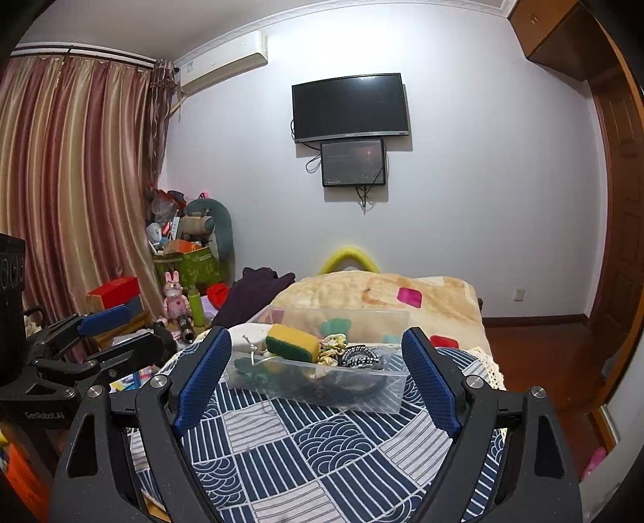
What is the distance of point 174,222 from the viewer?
66.33 inches

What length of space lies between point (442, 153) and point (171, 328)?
5.913 ft

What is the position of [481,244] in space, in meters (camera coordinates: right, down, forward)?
(1.081, -0.145, 1.348)

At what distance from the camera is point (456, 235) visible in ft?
4.563

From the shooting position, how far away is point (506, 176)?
116.0 centimetres

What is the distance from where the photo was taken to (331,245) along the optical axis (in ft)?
5.485

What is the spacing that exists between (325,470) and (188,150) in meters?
2.289

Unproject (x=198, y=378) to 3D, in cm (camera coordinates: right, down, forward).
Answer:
(-4.2, 4.0, 7.7)

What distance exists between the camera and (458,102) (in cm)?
112.1

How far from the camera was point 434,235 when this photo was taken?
143.9 centimetres

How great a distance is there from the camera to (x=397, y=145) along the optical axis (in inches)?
52.97

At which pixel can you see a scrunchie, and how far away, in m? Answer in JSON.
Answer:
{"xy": [334, 345], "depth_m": 0.310}

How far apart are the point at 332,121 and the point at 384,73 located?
48.7 centimetres

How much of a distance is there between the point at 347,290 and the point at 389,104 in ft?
3.863

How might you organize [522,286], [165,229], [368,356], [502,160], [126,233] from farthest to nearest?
1. [165,229]
2. [126,233]
3. [522,286]
4. [502,160]
5. [368,356]

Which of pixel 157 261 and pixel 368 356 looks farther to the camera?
pixel 157 261

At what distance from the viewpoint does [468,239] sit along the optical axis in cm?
137.1

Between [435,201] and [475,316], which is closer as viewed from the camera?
[475,316]
